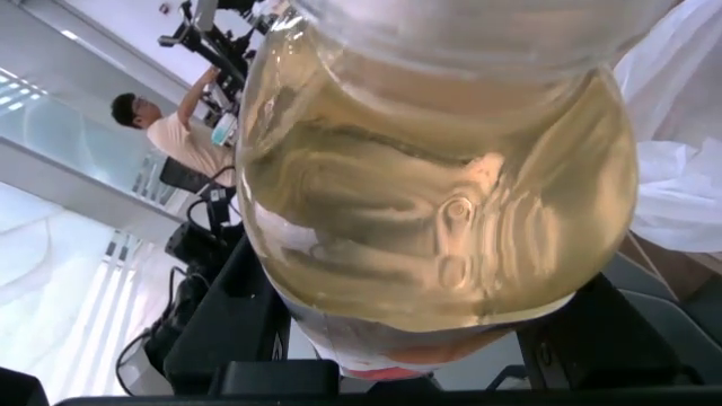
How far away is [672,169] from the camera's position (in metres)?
0.427

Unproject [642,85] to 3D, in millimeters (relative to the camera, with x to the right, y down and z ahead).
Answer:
(339, -141, 437)

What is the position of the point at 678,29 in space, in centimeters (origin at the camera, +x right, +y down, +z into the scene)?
(34.6, -18.7, 39.6)

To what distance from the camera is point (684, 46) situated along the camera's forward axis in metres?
0.409

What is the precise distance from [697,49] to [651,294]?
0.769 m

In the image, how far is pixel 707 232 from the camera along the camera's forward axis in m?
0.340

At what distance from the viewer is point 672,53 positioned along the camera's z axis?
41.6 cm

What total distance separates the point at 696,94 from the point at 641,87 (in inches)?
2.68

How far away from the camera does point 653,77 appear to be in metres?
0.432

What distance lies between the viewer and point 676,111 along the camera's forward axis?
45.4 cm

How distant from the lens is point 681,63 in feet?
1.394

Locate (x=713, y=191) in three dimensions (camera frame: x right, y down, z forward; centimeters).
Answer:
(38.0, -1.2, 39.1)

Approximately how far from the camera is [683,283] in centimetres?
90.9

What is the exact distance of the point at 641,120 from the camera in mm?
458
